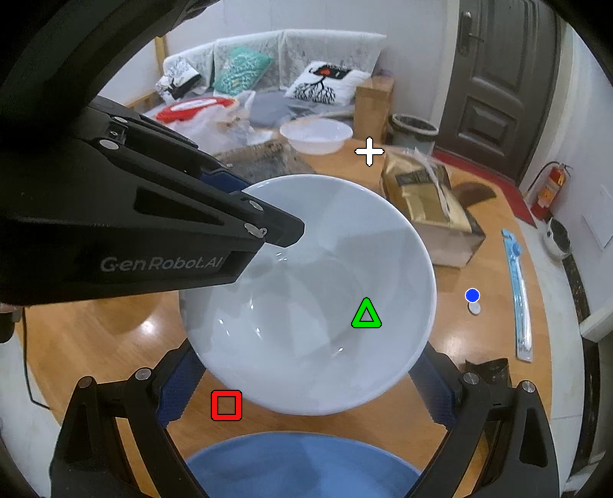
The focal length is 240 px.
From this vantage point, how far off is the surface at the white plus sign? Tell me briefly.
43.6 cm from the camera.

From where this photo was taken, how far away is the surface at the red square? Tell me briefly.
I'd say 16.5 cm.

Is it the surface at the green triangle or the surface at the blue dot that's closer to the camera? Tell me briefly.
the surface at the green triangle

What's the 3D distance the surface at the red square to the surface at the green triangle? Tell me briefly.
About 14.1 cm, straight-line.

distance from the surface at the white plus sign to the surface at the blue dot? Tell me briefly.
They're about 34.5 cm apart.

